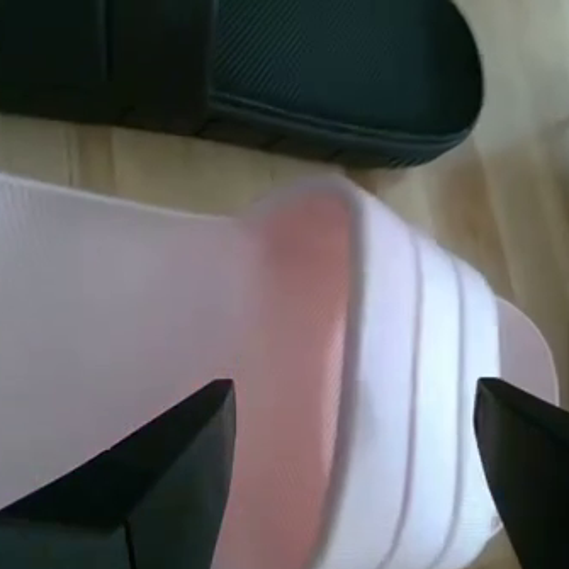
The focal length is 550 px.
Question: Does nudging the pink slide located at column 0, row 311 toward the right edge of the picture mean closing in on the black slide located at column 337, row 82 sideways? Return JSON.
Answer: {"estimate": "yes"}

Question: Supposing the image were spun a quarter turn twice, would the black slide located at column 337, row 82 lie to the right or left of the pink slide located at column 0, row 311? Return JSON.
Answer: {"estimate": "left"}

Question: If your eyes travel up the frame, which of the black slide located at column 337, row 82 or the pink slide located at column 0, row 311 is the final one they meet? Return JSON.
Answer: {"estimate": "the black slide"}

